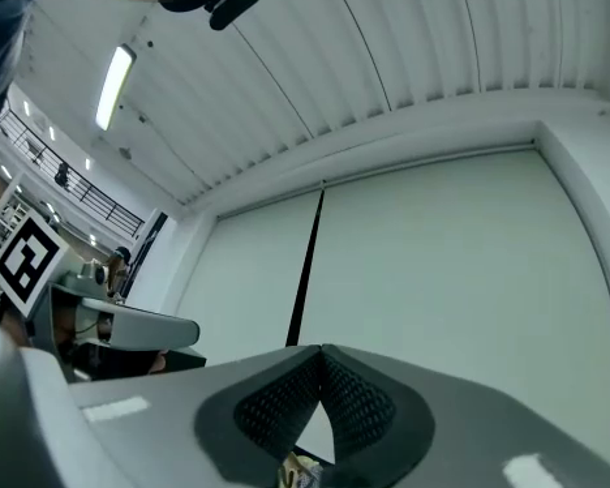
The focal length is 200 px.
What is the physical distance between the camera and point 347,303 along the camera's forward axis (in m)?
1.066

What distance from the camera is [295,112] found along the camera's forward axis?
147.9 cm

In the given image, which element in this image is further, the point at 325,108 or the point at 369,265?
the point at 325,108

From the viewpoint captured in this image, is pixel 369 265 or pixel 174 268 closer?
pixel 369 265

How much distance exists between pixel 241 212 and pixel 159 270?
1.618m

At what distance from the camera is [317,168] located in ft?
5.246

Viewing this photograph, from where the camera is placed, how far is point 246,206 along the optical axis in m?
2.301

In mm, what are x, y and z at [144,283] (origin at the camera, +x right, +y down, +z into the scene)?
(-2771, 663, 2851)

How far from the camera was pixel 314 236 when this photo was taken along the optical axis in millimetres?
1487

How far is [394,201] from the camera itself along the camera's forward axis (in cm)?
121.6

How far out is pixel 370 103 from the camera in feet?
4.112

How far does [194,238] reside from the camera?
7.929ft

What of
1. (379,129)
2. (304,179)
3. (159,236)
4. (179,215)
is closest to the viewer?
(379,129)

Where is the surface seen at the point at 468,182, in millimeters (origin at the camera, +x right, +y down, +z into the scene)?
(1006, -394, 947)

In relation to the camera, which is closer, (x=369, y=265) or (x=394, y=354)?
(x=394, y=354)

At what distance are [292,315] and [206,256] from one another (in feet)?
5.261

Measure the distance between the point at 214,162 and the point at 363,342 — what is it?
239.7cm

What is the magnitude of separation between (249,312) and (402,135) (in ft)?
5.562

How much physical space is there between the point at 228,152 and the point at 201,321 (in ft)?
5.844

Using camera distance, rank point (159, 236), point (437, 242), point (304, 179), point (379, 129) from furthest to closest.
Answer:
point (159, 236) > point (304, 179) > point (379, 129) > point (437, 242)

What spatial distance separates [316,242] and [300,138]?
100.6 centimetres

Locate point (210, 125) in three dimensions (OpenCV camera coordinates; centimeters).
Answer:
(-97.3, -118.7, 173.2)

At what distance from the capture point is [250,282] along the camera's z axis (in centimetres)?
159.6
